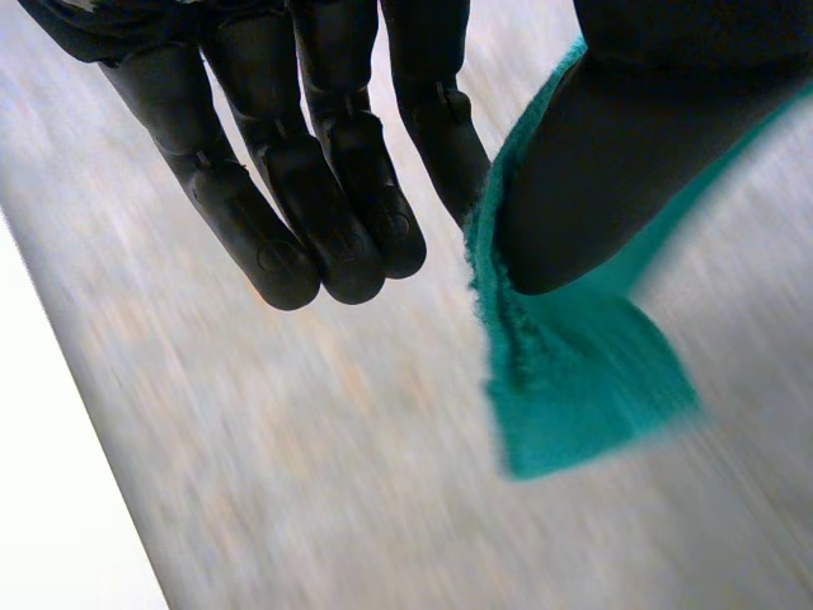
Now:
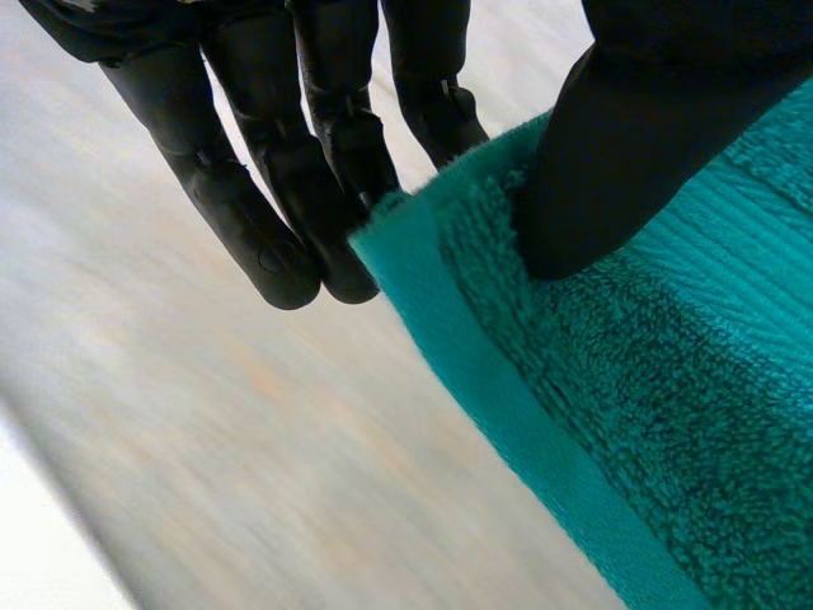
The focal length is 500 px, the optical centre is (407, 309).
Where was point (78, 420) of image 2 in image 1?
[79, 275]
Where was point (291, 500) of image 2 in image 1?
[253, 391]
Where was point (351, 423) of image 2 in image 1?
[322, 337]
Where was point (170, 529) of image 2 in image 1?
[141, 390]
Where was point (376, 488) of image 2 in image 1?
[330, 399]
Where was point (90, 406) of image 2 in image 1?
[92, 265]
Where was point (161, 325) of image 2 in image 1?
[171, 208]
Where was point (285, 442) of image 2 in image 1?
[259, 340]
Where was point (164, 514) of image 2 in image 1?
[139, 376]
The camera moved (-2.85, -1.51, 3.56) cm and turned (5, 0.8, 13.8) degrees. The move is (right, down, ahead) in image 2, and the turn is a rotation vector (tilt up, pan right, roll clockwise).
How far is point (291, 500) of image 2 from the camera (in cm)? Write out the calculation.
Match in image 1: (253, 391)
Lens distortion: small
Without the rotation = (253, 391) rotated by (-5, -0.8, -13.8) degrees = (272, 473)
Shift in y = 473 - 500 = -27 px
Pixels from centre = 473 - 309 = 164 px
Depth = (focal length * move down - pixels from centre * move ahead) / shift = (500 * (-1.51) - 164 * 3.56) / (-27) = (-755 - 583.84) / (-27) = -1338.84 / (-27) = 49.6 cm
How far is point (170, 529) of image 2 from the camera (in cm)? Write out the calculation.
Match in image 1: (141, 390)
Lens distortion: small
Without the rotation = (141, 390) rotated by (-5, -0.8, -13.8) degrees = (159, 500)
Shift in y = 500 - 529 = -29 px
Pixels from centre = 500 - 309 = 191 px
Depth = (focal length * move down - pixels from centre * move ahead) / shift = (500 * (-1.51) - 191 * 3.56) / (-29) = (-755 - 679.96) / (-29) = -1434.96 / (-29) = 49.5 cm
